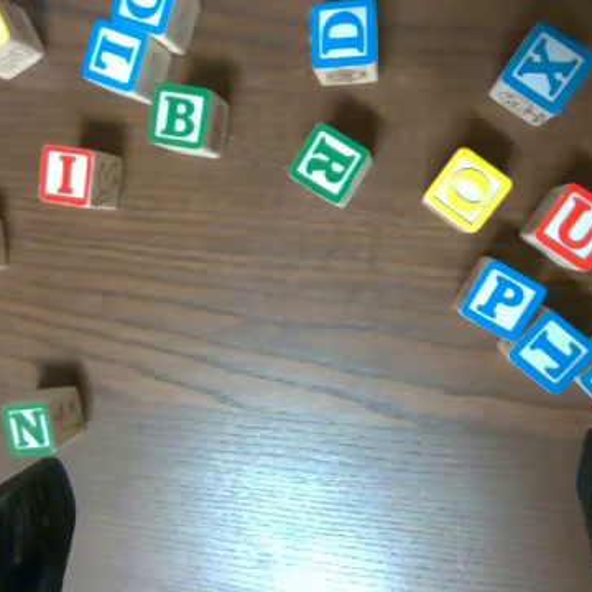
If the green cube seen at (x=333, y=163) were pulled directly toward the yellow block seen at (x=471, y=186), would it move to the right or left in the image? right
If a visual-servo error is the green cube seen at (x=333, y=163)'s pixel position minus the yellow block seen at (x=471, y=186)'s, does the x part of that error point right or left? left
